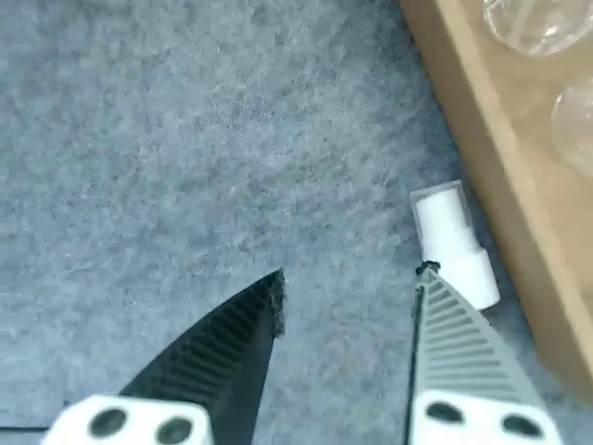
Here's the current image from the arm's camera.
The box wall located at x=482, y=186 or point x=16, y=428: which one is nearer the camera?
the box wall located at x=482, y=186

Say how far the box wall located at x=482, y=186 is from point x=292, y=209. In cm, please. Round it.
around 7 cm

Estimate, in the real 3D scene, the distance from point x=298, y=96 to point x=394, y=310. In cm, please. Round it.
around 9 cm

